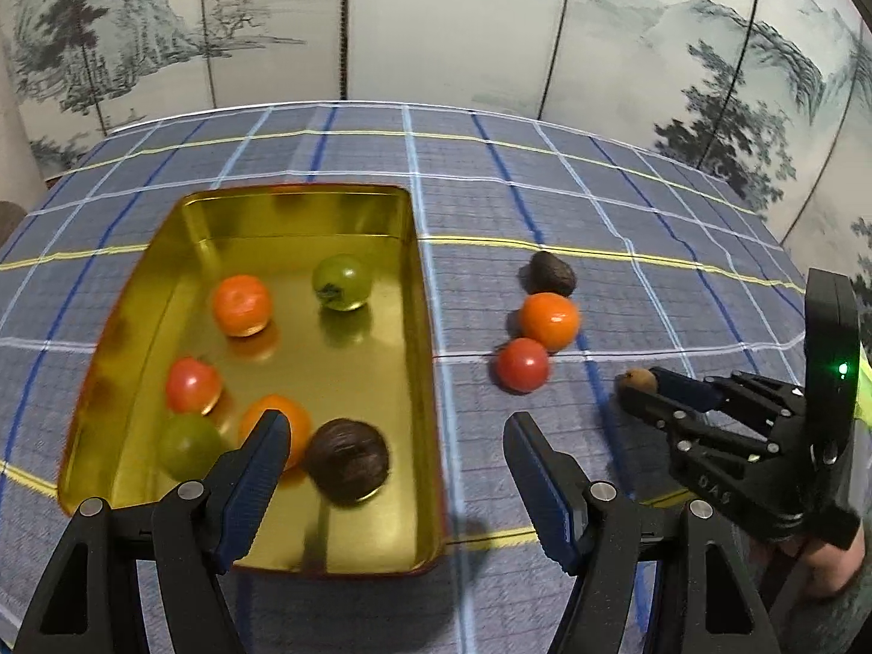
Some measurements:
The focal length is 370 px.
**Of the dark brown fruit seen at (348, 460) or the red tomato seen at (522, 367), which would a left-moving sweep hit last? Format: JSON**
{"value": "the dark brown fruit"}

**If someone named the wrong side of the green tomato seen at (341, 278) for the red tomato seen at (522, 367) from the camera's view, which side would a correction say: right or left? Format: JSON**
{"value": "right"}

